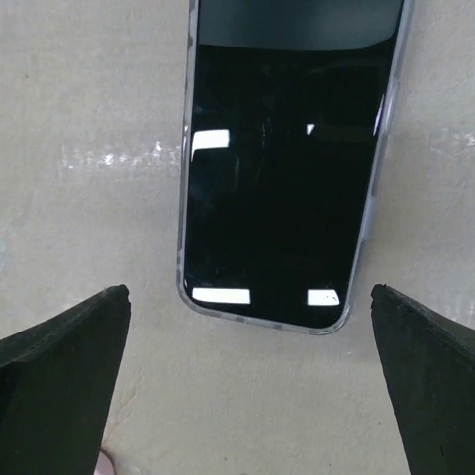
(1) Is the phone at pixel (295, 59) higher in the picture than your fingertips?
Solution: yes
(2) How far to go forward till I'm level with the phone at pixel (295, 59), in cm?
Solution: 7.0
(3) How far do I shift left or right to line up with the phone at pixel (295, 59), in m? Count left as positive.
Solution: -0.017
